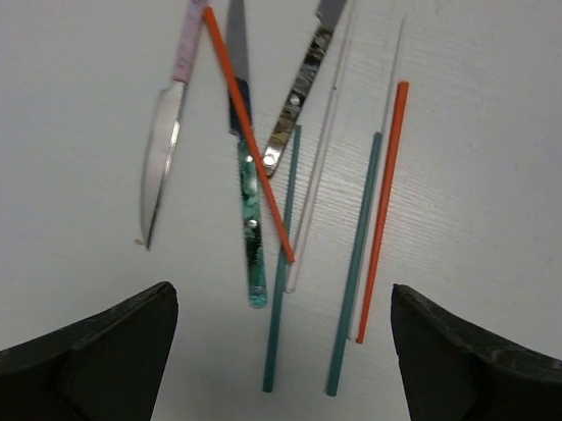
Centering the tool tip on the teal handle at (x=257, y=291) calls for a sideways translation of two centimetres left.
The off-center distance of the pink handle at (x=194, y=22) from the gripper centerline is seven centimetres left.
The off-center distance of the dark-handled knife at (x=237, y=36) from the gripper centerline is four centimetres left.
